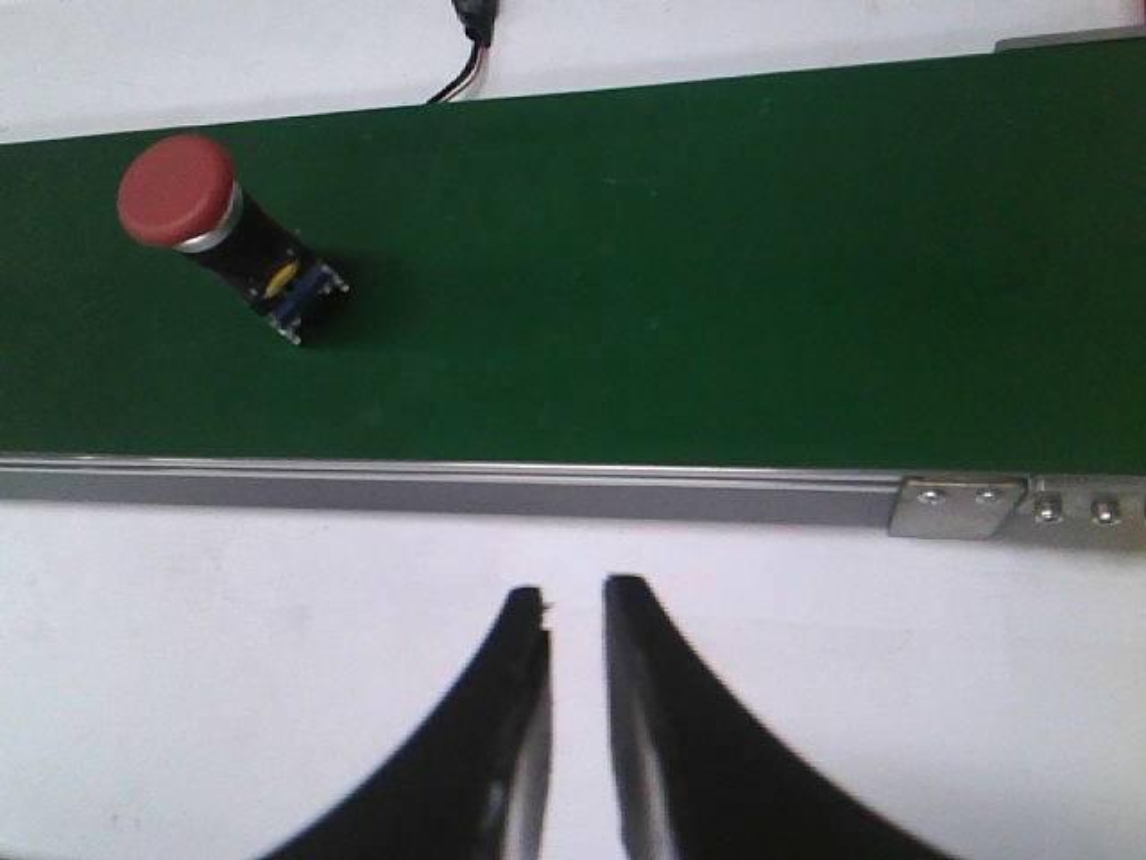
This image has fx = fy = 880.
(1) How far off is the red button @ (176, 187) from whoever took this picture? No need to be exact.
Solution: 10 inches.
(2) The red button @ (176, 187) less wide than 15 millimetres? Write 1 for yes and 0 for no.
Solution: 0
